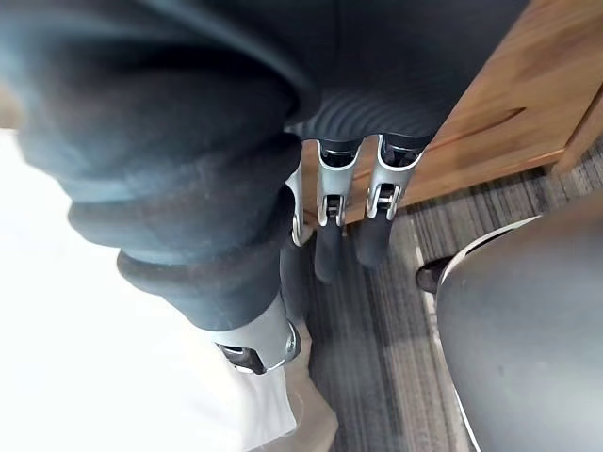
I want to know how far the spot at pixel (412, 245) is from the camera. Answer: 22.5 inches.
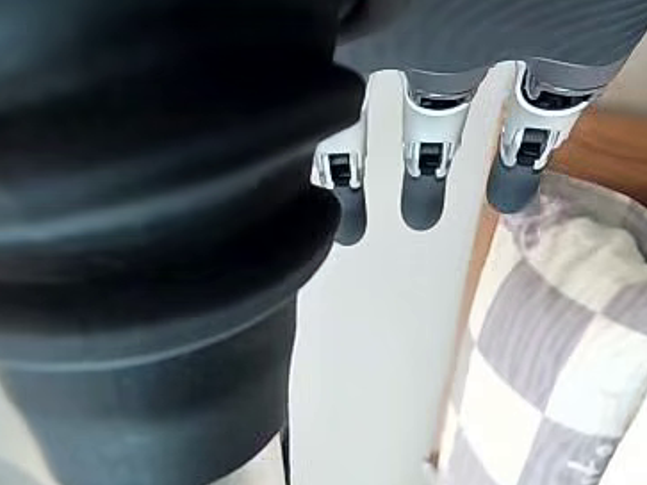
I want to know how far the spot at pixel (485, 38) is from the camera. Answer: 3.3 inches.
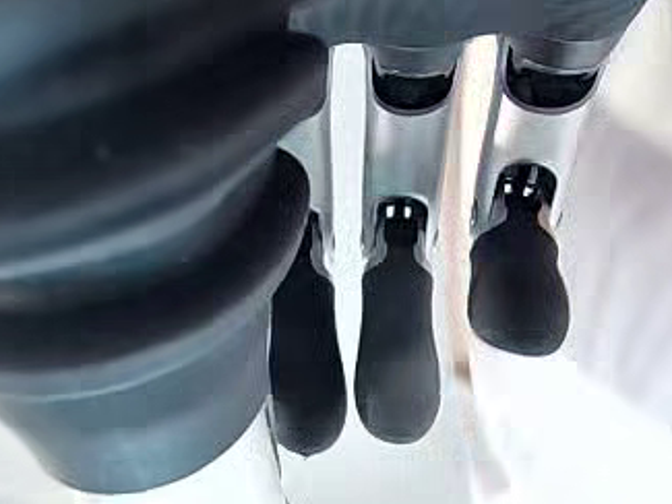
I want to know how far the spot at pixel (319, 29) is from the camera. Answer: 2.9 inches.
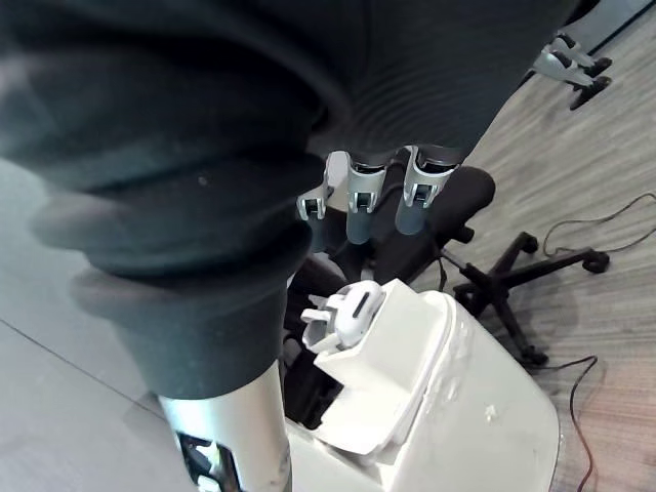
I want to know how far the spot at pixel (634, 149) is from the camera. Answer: 39.6 inches.
